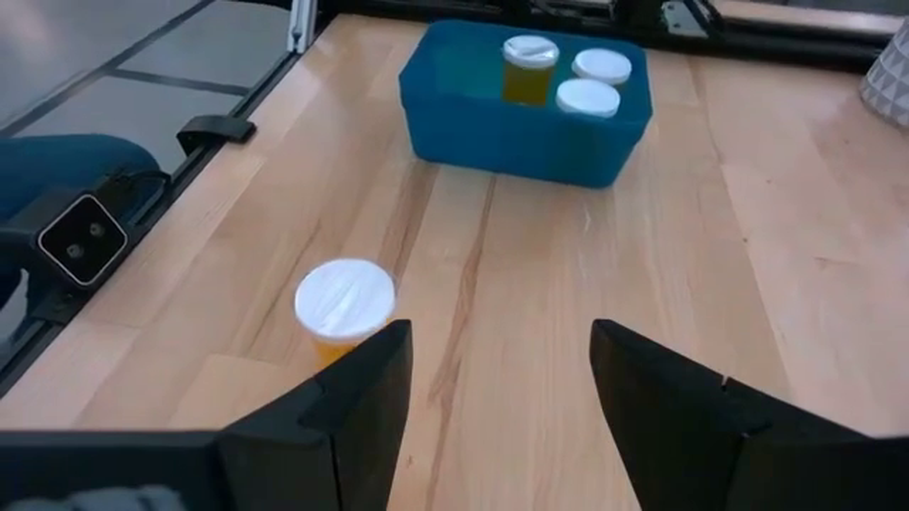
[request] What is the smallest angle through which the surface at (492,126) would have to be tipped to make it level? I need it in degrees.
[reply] 85°.
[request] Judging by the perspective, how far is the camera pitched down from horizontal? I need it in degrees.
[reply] 49°.
